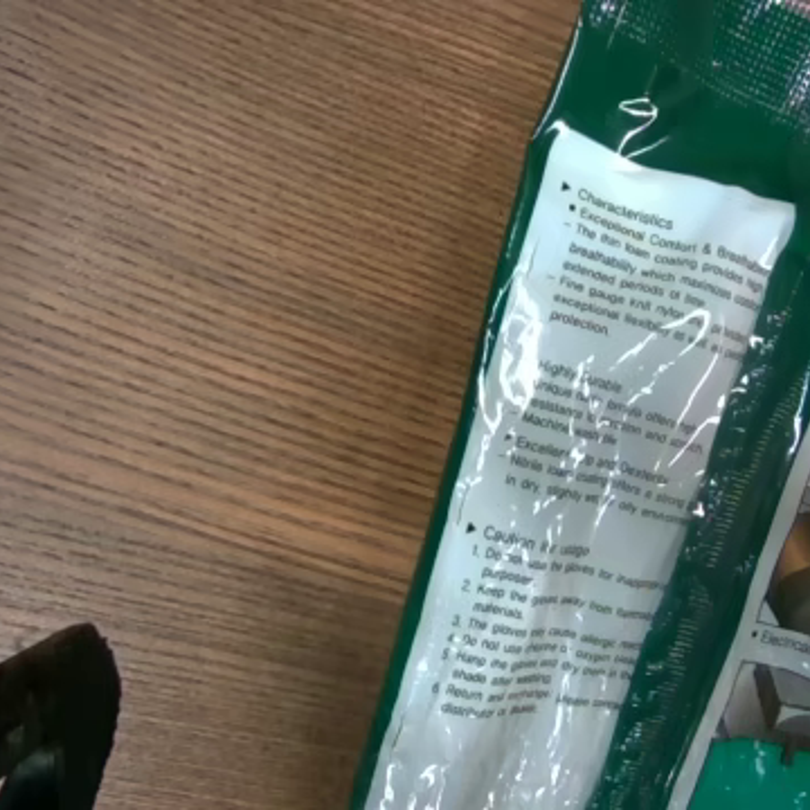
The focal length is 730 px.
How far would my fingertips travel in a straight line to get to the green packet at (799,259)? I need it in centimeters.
10.6 cm, roughly.
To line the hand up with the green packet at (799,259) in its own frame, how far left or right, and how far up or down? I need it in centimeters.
It's 6.3 cm to the right and 3.3 cm up.
